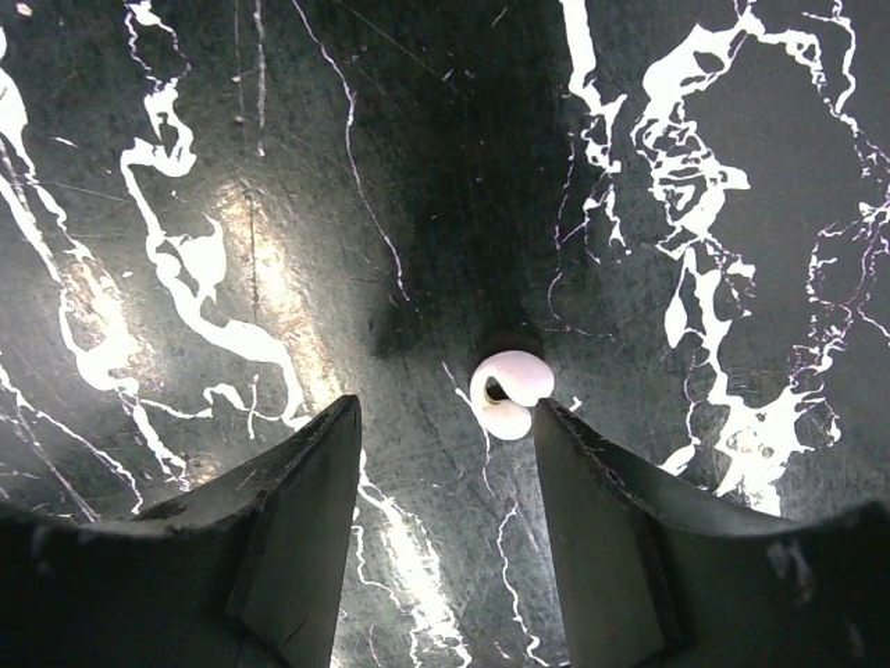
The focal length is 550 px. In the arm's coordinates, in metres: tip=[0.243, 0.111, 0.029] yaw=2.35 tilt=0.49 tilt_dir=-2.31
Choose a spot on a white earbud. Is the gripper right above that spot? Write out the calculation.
White earbud: at (523, 376)
Where the gripper would land: (446, 376)
Offset right in the picture ≈ 0.023 m
Offset up in the picture ≈ 0.003 m
Picture right, in the arm's axes = (cos(yaw), sin(yaw)) = (cos(2.35), sin(2.35)) = (-0.703, 0.711)
Picture up, in the arm's axes = (-sin(yaw), cos(yaw)) = (-0.711, -0.703)
Move = offset right · picture right + offset up · picture up = 0.023 · (-0.703, 0.711) + 0.003 · (-0.711, -0.703) = (-0.018, 0.014) m
Goal = tip + move = (0.243, 0.111) + (-0.018, 0.014) = (0.225, 0.125) m
Distance to move = √((-0.018)² + 0.014²) = 0.023 m
Lined up (within 0.02 m)? 0.023 ≥ 0.02, so no
